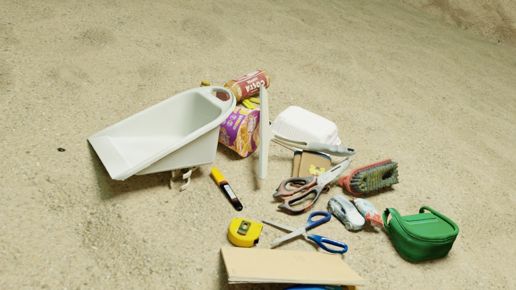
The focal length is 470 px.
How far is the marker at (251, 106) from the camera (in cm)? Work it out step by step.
Opposite edges: (241, 101), (271, 122)
True span parallel to the image plane ≈ 9.6 cm
Apparent span = sqrt((271 - 241)^2 + (122 - 101)^2) = 37 px
Depth = focal length * true span / apparent span = 470 * 9.6 / 37 = 121.9 cm
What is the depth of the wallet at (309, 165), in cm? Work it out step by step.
Opposite edges: (292, 163), (331, 163)
True span parallel to the image plane ≈ 8.9 cm
Apparent span = 331 - 292 = 39 px
Depth = focal length * true span / apparent span = 470 * 8.9 / 39 = 107.3 cm
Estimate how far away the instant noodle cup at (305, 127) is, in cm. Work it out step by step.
Opposite edges: (270, 124), (341, 141)
True span parallel to the image plane ≈ 18.1 cm
Apparent span = sqrt((341 - 270)^2 + (141 - 124)^2) = 73 px
Depth = focal length * true span / apparent span = 470 * 18.1 / 73 = 116.5 cm
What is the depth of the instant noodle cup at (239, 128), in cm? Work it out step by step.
Opposite edges: (241, 107), (241, 157)
True span parallel to the image plane ≈ 11.3 cm
Apparent span = 157 - 107 = 50 px
Depth = focal length * true span / apparent span = 470 * 11.3 / 50 = 106.2 cm
